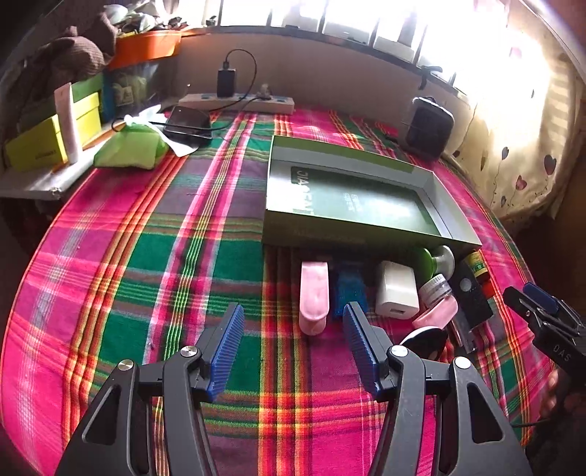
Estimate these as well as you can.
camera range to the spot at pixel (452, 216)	24 centimetres.
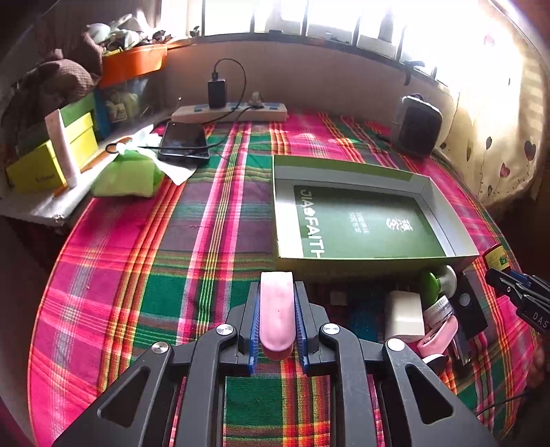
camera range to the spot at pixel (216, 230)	20 centimetres.
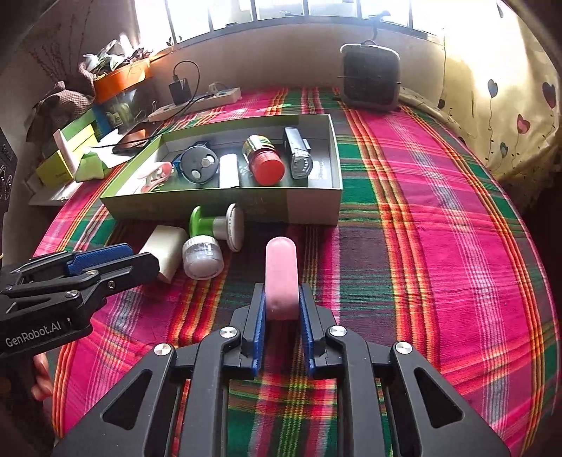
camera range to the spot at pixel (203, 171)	21 centimetres.
